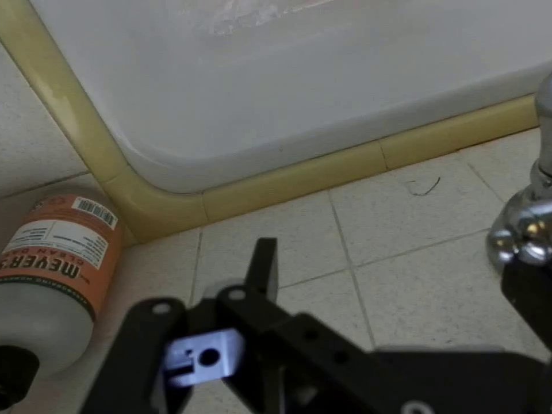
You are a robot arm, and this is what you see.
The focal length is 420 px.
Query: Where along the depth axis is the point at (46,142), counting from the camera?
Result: Roughly 30.4 centimeters.
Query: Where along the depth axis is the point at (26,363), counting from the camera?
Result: Roughly 23.2 centimeters.
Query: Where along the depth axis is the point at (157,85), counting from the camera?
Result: Roughly 35.9 centimeters.
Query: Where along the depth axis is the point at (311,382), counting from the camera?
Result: Roughly 8.2 centimeters.
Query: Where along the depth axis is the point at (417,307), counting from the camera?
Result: Roughly 22.7 centimeters.
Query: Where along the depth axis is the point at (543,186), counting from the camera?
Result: Roughly 19.4 centimeters.
